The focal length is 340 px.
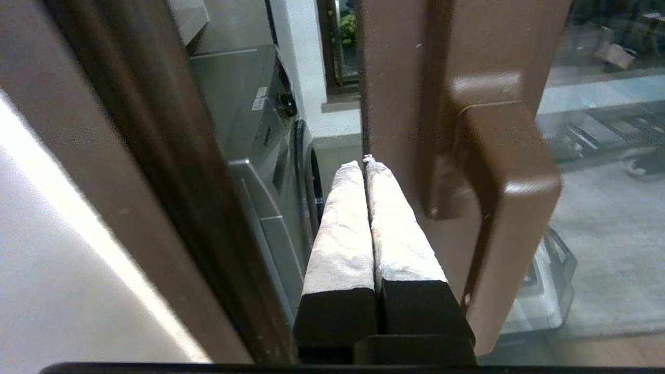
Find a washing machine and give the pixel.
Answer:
(250, 114)

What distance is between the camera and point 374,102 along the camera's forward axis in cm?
46.6

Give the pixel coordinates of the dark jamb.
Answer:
(155, 155)

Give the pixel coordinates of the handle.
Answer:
(512, 182)

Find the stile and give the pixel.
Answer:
[400, 78]
